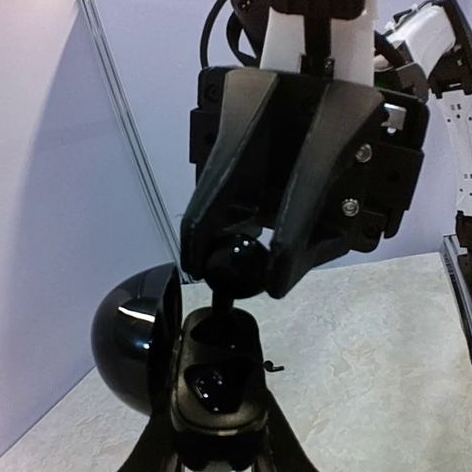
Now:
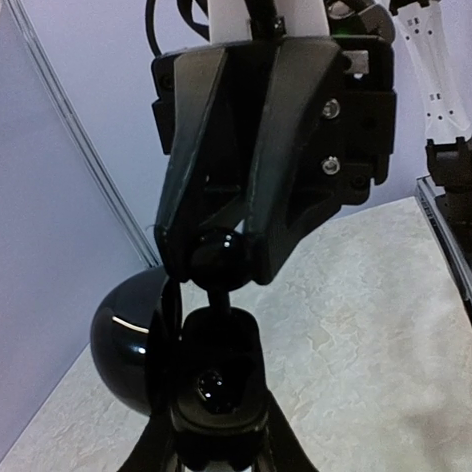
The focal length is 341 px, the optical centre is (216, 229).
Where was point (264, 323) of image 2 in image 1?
[291, 348]
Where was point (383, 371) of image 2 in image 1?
[393, 401]
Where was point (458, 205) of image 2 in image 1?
out of view
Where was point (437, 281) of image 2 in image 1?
[449, 331]
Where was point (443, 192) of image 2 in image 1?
[465, 252]
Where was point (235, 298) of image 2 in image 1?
[266, 322]
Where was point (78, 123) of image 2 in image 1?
[137, 136]
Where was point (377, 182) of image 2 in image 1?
moved
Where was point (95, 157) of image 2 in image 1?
[148, 171]
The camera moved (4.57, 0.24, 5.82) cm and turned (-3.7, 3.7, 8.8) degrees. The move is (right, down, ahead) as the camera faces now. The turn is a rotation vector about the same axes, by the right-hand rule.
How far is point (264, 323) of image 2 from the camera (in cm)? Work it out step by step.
Same point in image 1: (291, 348)
Lens distortion: too large to triangulate
Depth: about 49.9 cm
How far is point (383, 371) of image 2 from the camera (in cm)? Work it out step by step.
Same point in image 1: (393, 401)
Lens distortion: too large to triangulate
Depth: about 32.1 cm
